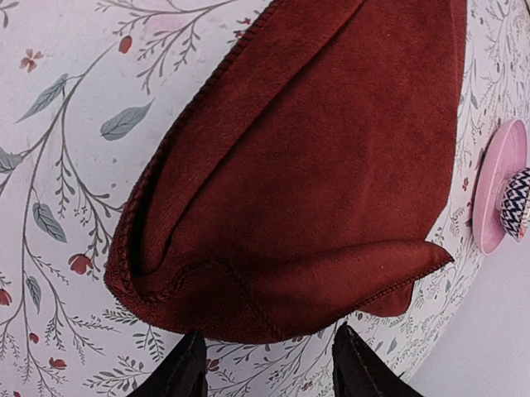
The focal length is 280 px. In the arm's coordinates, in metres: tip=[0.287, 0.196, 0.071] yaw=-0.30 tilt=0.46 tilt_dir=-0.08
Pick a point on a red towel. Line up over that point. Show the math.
Red towel: at (284, 207)
Where the gripper would land: (224, 271)
Offset right in the image ≈ 0.042 m
Offset up in the image ≈ 0.021 m
Image right, in the arm's axes = (cos(yaw), sin(yaw)) = (cos(-0.30), sin(-0.30)) = (0.955, -0.296)
Image up, in the arm's axes = (-sin(yaw), cos(yaw)) = (0.296, 0.955)
Move = offset right × image right + offset up × image up = 0.042 × (0.955, -0.296) + 0.021 × (0.296, 0.955) = (0.046, 0.008) m
Target = tip + move = (0.287, 0.196) + (0.046, 0.008) = (0.333, 0.204) m
Length of the move = √(0.046² + 0.008²) = 0.047 m
Lined up already (within 0.02 m)? 0.047 ≥ 0.02, so no
